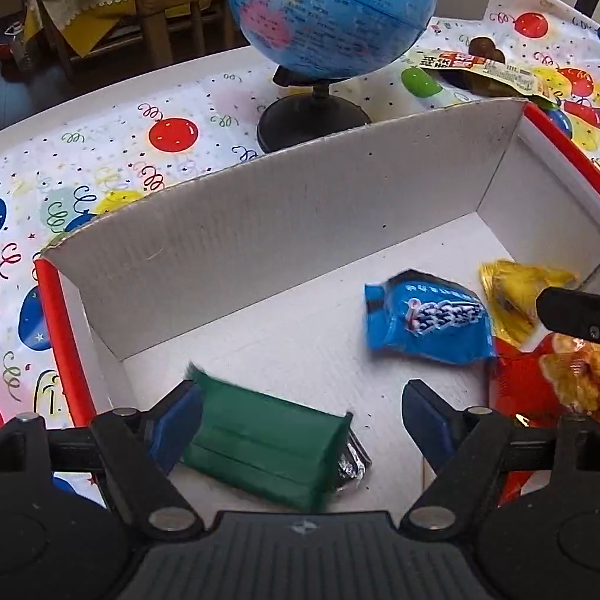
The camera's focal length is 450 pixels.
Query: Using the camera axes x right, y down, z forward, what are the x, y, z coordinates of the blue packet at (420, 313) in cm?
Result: 6.1, 1.6, 22.6
